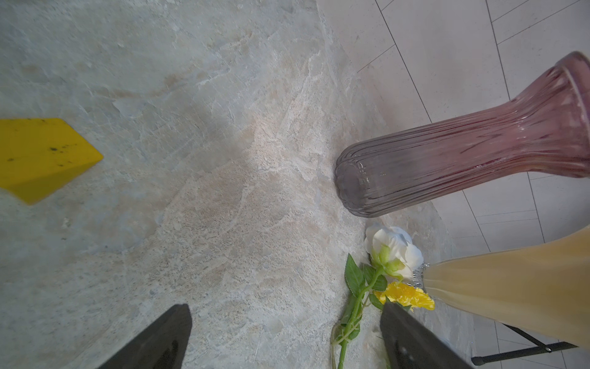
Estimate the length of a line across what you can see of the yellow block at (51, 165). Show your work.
Actual size: about 4.1 cm
Endpoints: (51, 118), (51, 192)
Size in the image = 192 - 118 = 74 px
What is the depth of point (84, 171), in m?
0.124
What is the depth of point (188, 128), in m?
0.171
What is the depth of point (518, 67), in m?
0.366
